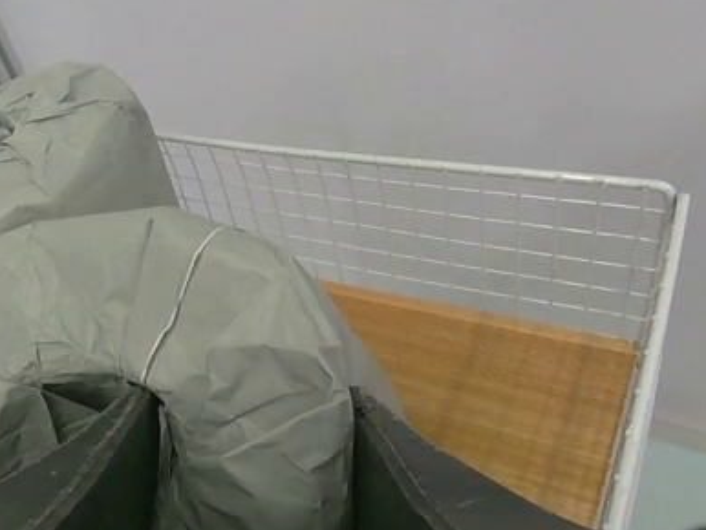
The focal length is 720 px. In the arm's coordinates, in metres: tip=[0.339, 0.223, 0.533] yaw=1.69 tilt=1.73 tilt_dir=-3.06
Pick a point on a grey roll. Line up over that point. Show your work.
Grey roll: pixel (227, 348)
Going straight down, the gripper lands at: (247, 396)
Offset right in the image: about 0.003 m
Offset up in the image: about -0.012 m (measured parallel to the ground, though from here the point appears above the landing spot)
Image right, in the arm's axes = (cos(yaw), sin(yaw)) = (cos(1.69), sin(1.69)) = (-0.119, 0.993)
Image up, in the arm's axes = (-sin(yaw), cos(yaw)) = (-0.993, -0.119)
Move = offset right * image right + offset up * image up = 0.003 * (-0.119, 0.993) + (-0.012) * (-0.993, -0.119) = (0.012, 0.004) m
New position = tip + move = (0.339, 0.223) + (0.012, 0.004) = (0.351, 0.227) m
Distance to move = sqrt(0.012^2 + 0.004^2) = 0.013 m
Lined up before the move (within 0.02 m)? 0.013 < 0.02, so yes
